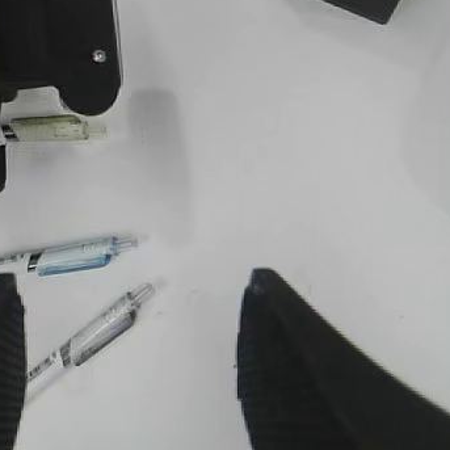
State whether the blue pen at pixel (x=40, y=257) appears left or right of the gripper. left
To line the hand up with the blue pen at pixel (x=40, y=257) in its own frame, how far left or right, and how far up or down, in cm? 4.7 left; 13.5 down
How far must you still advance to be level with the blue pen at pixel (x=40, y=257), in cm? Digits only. 21.6
